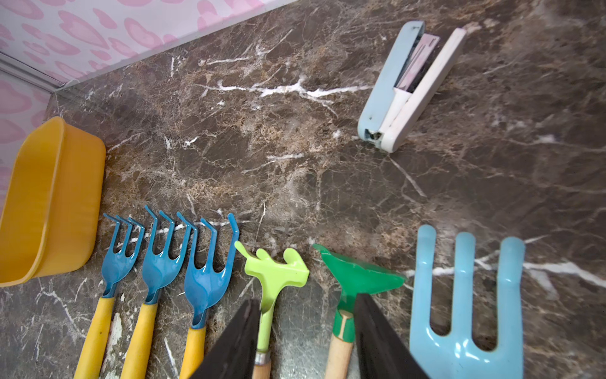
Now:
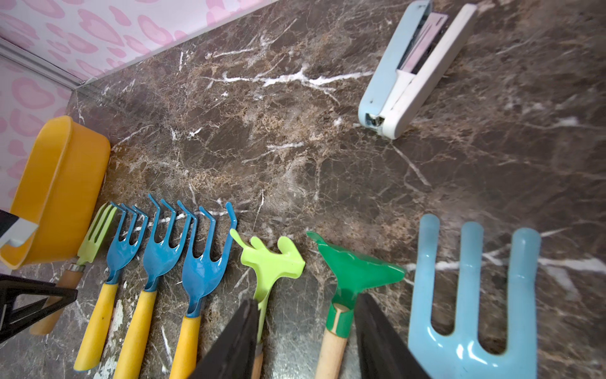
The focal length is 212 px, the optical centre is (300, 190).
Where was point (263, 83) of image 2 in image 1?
[261, 93]
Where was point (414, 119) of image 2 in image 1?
[409, 133]
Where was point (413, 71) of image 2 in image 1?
[409, 89]
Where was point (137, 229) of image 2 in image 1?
[133, 240]
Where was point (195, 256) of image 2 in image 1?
[197, 267]
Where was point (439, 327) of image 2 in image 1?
[436, 328]
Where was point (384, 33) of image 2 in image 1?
[379, 48]
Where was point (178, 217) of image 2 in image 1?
[177, 228]
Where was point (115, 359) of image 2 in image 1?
[115, 373]
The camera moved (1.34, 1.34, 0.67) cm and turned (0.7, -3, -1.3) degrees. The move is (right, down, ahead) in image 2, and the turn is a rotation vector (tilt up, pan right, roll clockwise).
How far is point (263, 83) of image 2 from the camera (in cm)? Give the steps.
Same point in image 1: (261, 93)
Lens distortion: small, but non-square pixels can throw off triangulation
Estimated depth ~ 27.3 cm
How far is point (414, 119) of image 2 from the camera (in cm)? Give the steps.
Same point in image 1: (409, 133)
Lens distortion: small
With the camera's turn undone = (409, 133) rotated by (-0.7, 3, 1.3) degrees = (424, 137)
Parallax in y = 137 - 119 = 18 px
Pixels from centre = 137 - 190 = -53 px
Depth = (focal length * move down - pixels from centre * move ahead) / parallax = (212 * 1.34 - (-53) * 0.67) / 18 = (284.08 - (-35.51)) / 18 = 319.59 / 18 = 17.8 cm
